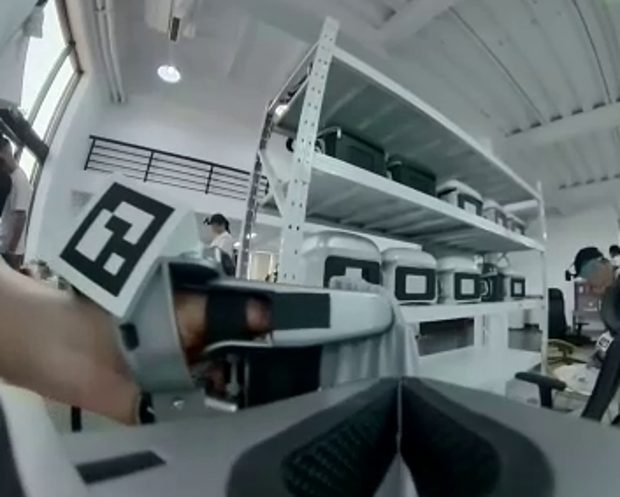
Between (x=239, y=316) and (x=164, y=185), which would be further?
(x=164, y=185)

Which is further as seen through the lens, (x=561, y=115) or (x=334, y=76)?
(x=561, y=115)

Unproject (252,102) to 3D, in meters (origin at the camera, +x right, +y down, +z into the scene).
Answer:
(-1.524, -3.382, 6.070)

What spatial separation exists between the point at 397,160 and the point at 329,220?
1.621 ft

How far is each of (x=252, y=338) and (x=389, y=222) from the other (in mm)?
1229

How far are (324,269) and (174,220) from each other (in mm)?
753

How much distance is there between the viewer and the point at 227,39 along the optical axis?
3.962 meters

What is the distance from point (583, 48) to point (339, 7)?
184.9 centimetres

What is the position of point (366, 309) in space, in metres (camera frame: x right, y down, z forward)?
(0.031, 0.036, 0.151)

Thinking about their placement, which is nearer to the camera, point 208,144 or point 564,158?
point 564,158

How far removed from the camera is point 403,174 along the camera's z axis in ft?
3.357

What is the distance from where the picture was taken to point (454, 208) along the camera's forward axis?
975mm

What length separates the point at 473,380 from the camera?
1.068 meters

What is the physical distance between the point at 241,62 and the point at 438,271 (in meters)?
5.214

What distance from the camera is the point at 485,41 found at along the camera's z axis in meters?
1.339

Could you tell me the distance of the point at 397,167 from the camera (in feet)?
3.357

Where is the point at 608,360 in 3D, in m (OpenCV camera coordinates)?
(0.592, 0.256, 0.298)

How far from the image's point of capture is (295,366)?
0.152m

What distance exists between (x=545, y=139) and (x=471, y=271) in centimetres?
215.2

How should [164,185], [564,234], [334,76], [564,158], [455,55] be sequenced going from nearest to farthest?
[334,76] < [455,55] < [564,158] < [564,234] < [164,185]

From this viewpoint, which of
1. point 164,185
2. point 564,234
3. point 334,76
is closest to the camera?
point 334,76

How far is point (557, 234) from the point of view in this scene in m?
3.772

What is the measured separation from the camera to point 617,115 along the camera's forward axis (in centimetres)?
117.9
